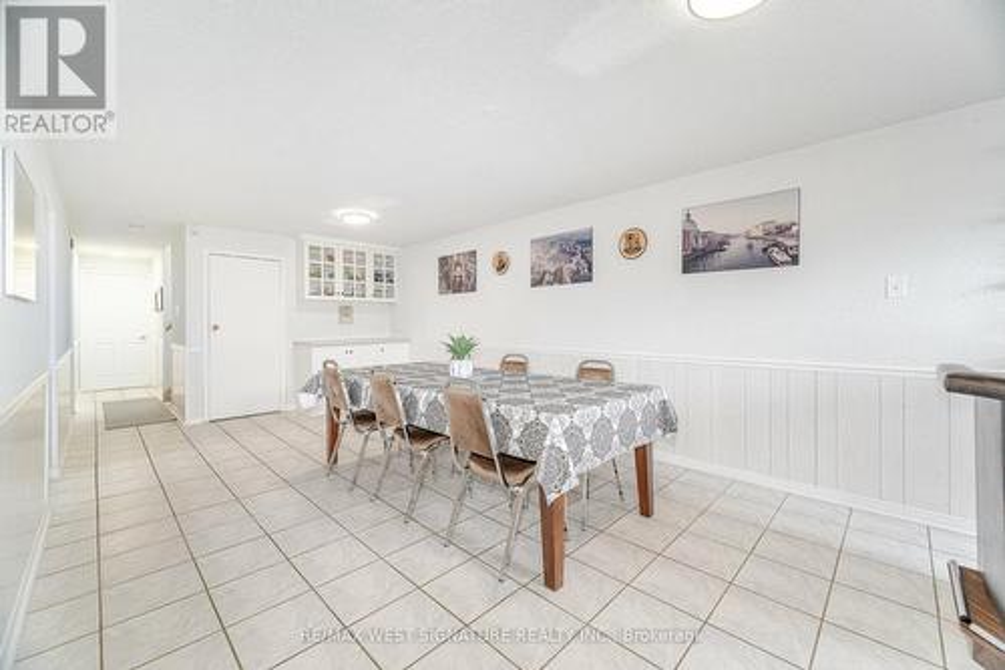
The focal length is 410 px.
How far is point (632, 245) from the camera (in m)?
3.650
